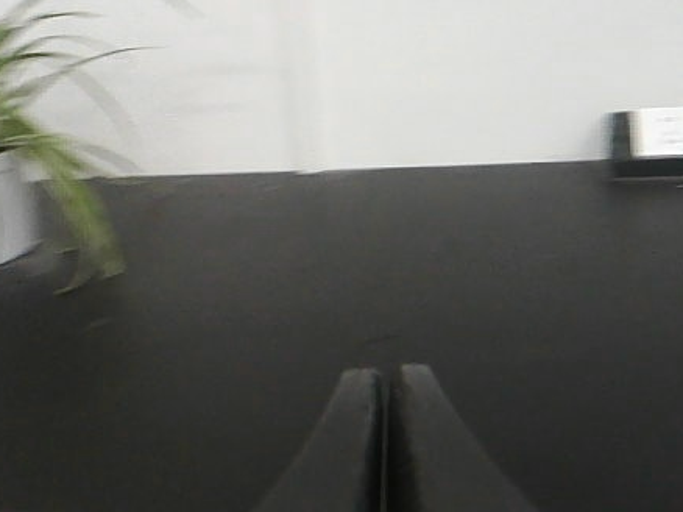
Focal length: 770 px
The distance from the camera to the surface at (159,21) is 111.1 centimeters.
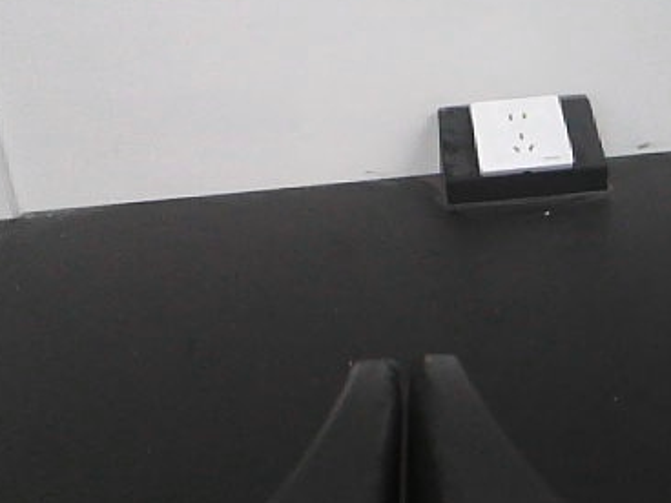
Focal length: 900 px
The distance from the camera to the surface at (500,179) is 78.6 centimeters.
